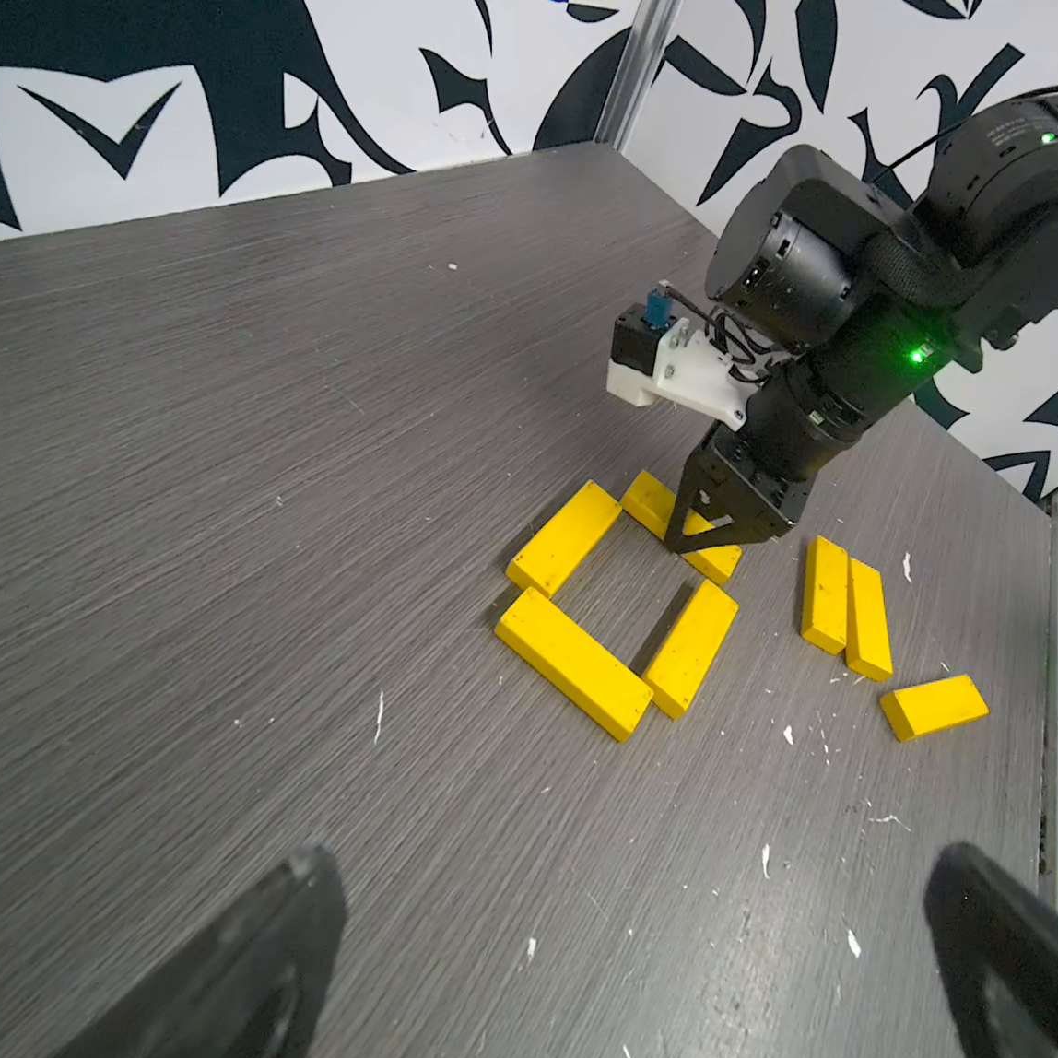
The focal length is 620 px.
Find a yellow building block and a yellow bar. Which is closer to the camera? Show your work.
Yellow building block: at (677, 670), depth: about 35.6 cm
Yellow bar: at (868, 619), depth: about 45.7 cm
Depths: 35.6 < 45.7
Answer: yellow building block
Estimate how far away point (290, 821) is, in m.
0.250
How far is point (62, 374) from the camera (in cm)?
31.6
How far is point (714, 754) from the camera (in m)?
0.352
